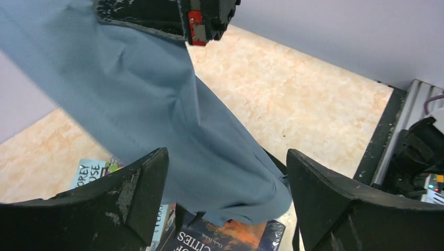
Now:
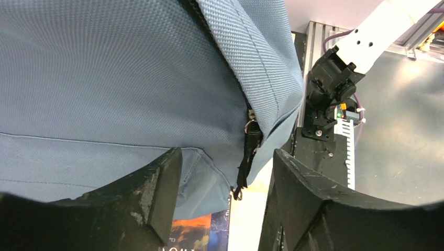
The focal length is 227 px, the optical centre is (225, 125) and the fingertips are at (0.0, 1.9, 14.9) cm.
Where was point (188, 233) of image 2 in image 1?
[235, 245]
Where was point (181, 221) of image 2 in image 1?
[232, 231]
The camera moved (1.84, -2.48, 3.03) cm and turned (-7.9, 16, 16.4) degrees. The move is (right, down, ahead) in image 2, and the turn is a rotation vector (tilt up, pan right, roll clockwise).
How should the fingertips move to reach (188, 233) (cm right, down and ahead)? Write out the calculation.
Same point in image 1: (235, 245)
Lens distortion: small
Without the rotation = (235, 245) rotated by (7.9, -16, -16.4) degrees = (201, 210)
Disparity in y = 210 − 233 = -23 px
Pixels from centre = 210 − 125 = 85 px
Depth = (focal length × move down − pixels from centre × move ahead) / disparity = (227 × (-2.48) − 85 × 3.03) / (-23) = (-562.96 − 257.55) / (-23) = -820.51 / (-23) = 35.7 cm
Right of the camera = (x − centre x) × depth / focal length = (188 − 225) × 35.7 / 227 = -5.8 cm
Down from the camera = (y − centre y) × depth / focal length = (233 − 125) × 35.7 / 227 = 17.0 cm
Offset = (right, down, depth) − fingertips = (-5.8, 17.0, 35.7) − (0.0, 1.9, 14.9) = (-5.8, 15.1, 20.8) cm
Between the fingers? no
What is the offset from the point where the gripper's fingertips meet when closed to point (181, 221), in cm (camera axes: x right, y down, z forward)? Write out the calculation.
Same point in image 1: (232, 231)
Lens distortion: small
Without the rotation = (232, 231) rotated by (7.9, -16, -16.4) degrees = (194, 199)
Disparity in y = 199 − 221 = -22 px
Pixels from centre = 199 − 125 = 74 px
Depth = (focal length × move down − pixels from centre × move ahead) / disparity = (227 × (-2.48) − 74 × 3.03) / (-22) = (-562.96 − 224.22) / (-22) = -787.18 / (-22) = 35.8 cm
Right of the camera ≈ -7.0 cm
Down from the camera ≈ 15.3 cm
Offset = (right, down, depth) − fingertips = (-7.0, 15.3, 35.8) − (0.0, 1.9, 14.9) = (-7.0, 13.4, 20.9) cm
Between the fingers? no
